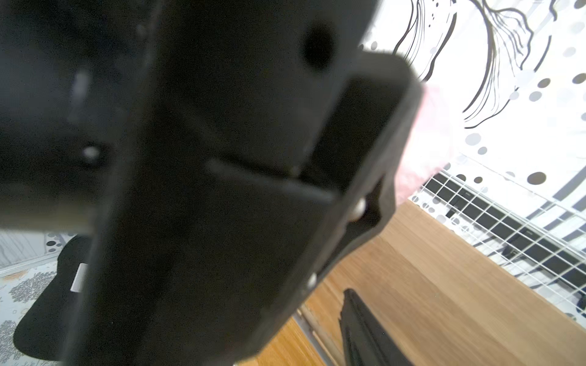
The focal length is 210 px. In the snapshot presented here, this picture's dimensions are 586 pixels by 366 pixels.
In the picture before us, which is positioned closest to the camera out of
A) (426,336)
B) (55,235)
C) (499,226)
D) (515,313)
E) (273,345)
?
(426,336)

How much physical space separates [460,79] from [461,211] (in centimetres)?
18.4

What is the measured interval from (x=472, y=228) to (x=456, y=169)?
0.288 ft

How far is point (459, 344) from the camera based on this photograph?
12.2 cm

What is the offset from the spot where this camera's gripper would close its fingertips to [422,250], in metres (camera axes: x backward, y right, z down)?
(-0.083, 0.115, 0.004)

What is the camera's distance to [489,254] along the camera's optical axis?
0.306m

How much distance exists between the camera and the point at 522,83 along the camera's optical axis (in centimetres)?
25.3

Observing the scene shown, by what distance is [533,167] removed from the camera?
261mm

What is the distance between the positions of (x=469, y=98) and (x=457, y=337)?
0.990 ft

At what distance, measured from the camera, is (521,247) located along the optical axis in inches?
11.01

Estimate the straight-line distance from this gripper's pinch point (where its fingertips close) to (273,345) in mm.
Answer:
188

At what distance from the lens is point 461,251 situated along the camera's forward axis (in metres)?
0.195

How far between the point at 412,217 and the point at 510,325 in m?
0.096

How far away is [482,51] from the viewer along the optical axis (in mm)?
273

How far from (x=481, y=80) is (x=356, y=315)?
35.7 cm

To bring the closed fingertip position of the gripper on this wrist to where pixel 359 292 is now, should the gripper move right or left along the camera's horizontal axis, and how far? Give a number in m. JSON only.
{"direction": "right", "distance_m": 0.043}

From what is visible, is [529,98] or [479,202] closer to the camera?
[529,98]

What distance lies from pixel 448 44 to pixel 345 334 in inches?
15.12

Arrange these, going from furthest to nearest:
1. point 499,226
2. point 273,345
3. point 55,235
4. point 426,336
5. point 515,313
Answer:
point 55,235, point 499,226, point 273,345, point 515,313, point 426,336

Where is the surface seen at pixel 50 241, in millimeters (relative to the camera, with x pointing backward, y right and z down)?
(-489, -571, 129)

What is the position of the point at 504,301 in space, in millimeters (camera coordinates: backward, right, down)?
(-163, 170, 88)

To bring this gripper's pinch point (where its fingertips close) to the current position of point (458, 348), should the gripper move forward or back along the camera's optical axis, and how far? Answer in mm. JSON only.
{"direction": "forward", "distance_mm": 25}

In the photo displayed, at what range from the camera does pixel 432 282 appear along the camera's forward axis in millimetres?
153

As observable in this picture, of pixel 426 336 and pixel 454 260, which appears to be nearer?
pixel 426 336

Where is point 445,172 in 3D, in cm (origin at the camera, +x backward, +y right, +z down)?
(-32.7, 24.8, -1.6)

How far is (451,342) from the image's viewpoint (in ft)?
0.398
